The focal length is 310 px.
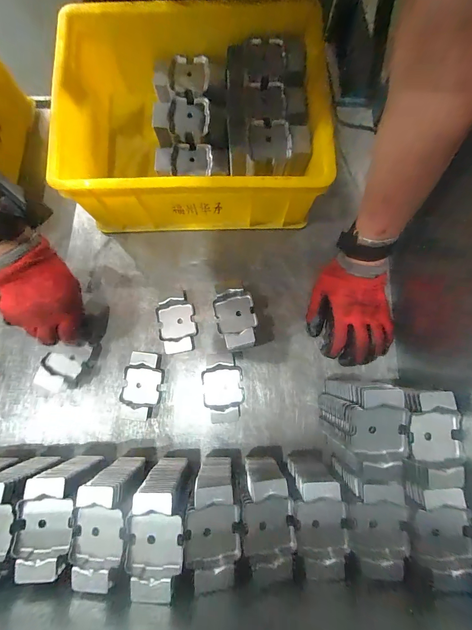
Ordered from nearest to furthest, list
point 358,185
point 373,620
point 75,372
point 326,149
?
point 373,620
point 326,149
point 75,372
point 358,185

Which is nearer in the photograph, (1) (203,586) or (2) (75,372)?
(1) (203,586)

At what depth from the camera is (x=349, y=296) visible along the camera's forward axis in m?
0.422

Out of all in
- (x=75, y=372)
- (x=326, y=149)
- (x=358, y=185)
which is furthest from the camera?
(x=358, y=185)

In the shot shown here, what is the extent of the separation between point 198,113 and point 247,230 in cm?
17.6

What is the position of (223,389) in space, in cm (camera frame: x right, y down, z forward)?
(-1.7, 10.3, 42.8)

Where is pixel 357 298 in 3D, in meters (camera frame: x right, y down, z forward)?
(0.163, -0.022, 0.420)

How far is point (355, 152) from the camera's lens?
0.490 meters

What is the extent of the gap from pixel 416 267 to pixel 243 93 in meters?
0.330

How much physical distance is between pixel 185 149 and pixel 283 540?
50.4cm

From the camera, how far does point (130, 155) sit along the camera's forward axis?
507mm

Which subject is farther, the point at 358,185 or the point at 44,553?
the point at 358,185

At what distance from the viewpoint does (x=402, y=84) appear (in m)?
0.264

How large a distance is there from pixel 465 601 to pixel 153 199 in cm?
52.6

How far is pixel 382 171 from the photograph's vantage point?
0.326 m

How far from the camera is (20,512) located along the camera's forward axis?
0.310 meters

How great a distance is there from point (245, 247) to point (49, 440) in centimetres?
39.2

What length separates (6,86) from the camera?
17.74 inches

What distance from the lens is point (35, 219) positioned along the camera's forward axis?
0.378 meters

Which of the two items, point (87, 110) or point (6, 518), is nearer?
point (6, 518)

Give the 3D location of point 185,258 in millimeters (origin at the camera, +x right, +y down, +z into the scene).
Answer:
(-77, -86, 481)

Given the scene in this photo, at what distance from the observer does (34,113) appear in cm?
50.8

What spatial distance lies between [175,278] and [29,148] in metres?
0.330
